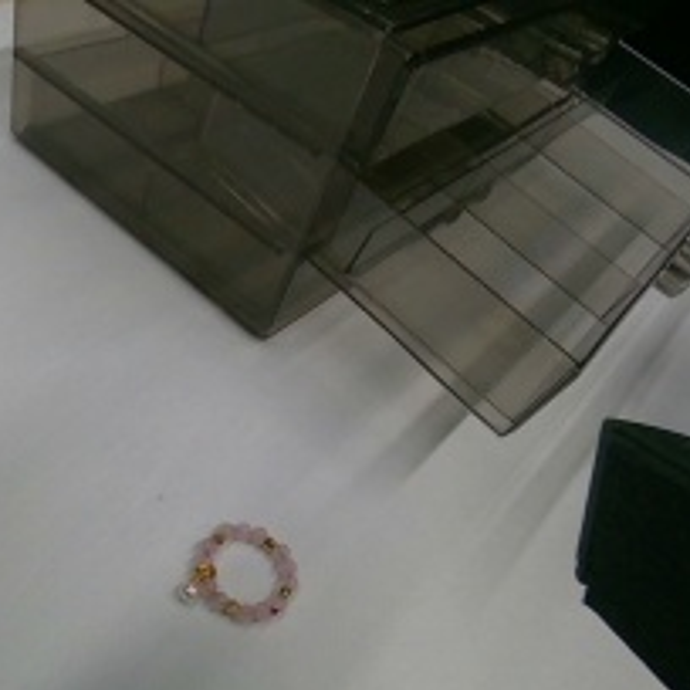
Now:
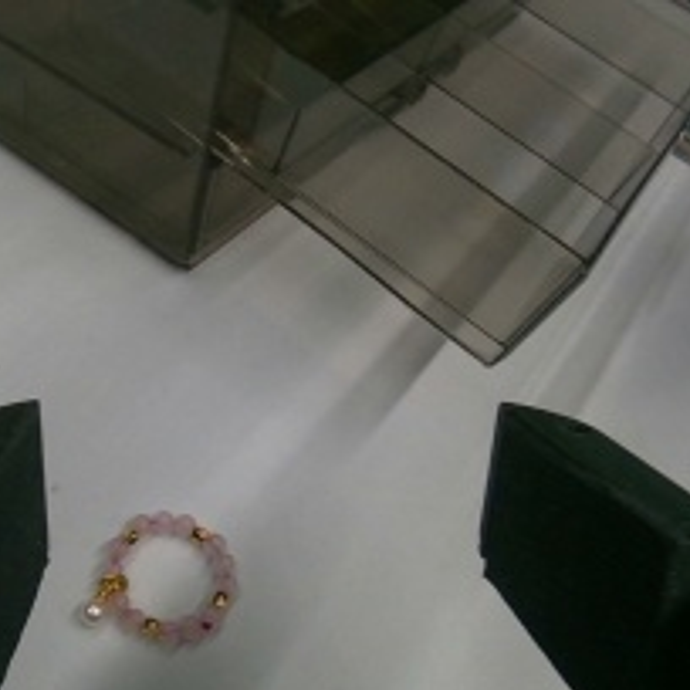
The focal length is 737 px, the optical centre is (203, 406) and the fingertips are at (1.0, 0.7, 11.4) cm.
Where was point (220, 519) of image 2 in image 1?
[285, 534]
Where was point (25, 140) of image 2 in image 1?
[140, 223]
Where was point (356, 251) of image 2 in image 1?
[401, 336]
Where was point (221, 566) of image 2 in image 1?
[286, 568]
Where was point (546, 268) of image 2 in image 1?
[549, 366]
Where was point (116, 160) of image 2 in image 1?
[212, 246]
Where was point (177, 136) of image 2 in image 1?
[269, 235]
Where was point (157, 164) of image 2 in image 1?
[245, 251]
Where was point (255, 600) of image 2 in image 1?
[310, 596]
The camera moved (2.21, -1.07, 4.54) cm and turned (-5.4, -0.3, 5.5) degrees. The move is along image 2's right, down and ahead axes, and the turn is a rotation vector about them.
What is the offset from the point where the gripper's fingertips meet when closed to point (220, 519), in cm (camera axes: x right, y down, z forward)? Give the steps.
In image 1: (285, 534)
Lens distortion: small
Without the rotation = (285, 534) rotated by (5.4, 0.3, -5.5) degrees = (296, 455)
Parallax in x = 296 − 220 = 76 px
Pixels from centre = 296 − 203 = 93 px
Depth = (focal length × move right − pixels from centre × move ahead) ÷ parallax = (737 × 2.21 − 93 × 4.54) ÷ 76 = (1628.77 − 422.22) ÷ 76 = 1206.55 ÷ 76 = 15.9 cm
Right of the camera = (x − centre x) × depth ÷ focal length = (220 − 203) × 15.9 ÷ 737 = 0.4 cm
Down from the camera = (y − centre y) × depth ÷ focal length = (519 − 406) × 15.9 ÷ 737 = 2.4 cm
From the fingertips = (right, down, depth) − fingertips = (0.4, 2.4, 15.9) − (1.0, 0.7, 11.4) = (-0.6, 1.7, 4.5) cm
Between the fingers? no
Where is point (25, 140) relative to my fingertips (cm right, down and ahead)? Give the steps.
In image 1: (140, 223)
Lens distortion: small
Without the rotation = (140, 223) rotated by (5.4, 0.3, -5.5) degrees = (121, 154)
Parallax in x = 121 − 25 = 96 px
Pixels from centre = 121 − 203 = -82 px
Depth = (focal length × move right − pixels from centre × move ahead) ÷ parallax = (737 × 2.21 − (-82) × 4.54) ÷ 96 = (1628.77 − (-372.28)) ÷ 96 = 2001.05 ÷ 96 = 20.8 cm
Right of the camera = (x − centre x) × depth ÷ focal length = (25 − 203) × 20.8 ÷ 737 = -5.0 cm
Down from the camera = (y − centre y) × depth ÷ focal length = (140 − 406) × 20.8 ÷ 737 = -7.5 cm
From the fingertips = (right, down, depth) − fingertips = (-5.0, -7.5, 20.8) − (1.0, 0.7, 11.4) = (-6.0, -8.2, 9.4) cm
Between the fingers? no
